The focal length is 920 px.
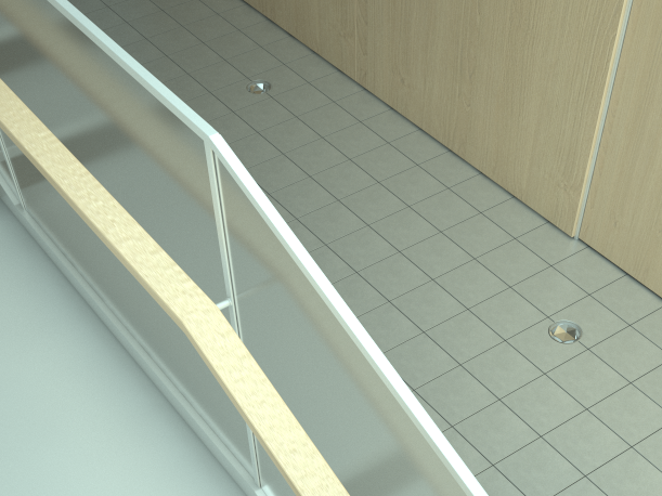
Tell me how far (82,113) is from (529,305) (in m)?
3.58

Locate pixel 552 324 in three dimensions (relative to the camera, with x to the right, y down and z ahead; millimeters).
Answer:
(1250, 419, 5319)

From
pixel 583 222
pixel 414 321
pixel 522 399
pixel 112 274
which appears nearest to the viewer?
pixel 112 274

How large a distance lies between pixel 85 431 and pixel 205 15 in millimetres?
6053

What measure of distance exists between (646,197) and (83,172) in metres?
3.86

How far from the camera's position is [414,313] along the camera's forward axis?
5416mm

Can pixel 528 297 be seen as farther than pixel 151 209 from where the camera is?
Yes

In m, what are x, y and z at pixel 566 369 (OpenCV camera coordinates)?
(1.28, 0.64, 5.03)

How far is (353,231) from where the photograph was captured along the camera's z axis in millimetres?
6033

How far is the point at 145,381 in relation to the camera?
9.24ft

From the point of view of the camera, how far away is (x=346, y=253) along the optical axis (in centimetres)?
586

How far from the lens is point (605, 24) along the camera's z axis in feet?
17.1

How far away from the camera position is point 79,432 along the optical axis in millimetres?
2657

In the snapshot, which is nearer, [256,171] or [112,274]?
[112,274]

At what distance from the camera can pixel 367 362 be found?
1580 millimetres

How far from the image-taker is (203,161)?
6.10 ft

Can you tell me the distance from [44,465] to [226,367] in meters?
1.05

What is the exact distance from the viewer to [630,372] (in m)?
5.00

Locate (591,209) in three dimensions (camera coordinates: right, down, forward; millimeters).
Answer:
(1532, -209, 5736)

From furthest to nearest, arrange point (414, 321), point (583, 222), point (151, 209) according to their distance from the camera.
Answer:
point (583, 222) → point (414, 321) → point (151, 209)

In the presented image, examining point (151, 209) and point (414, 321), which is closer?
point (151, 209)

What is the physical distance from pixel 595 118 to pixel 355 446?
4.09m

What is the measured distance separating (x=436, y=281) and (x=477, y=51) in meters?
1.42
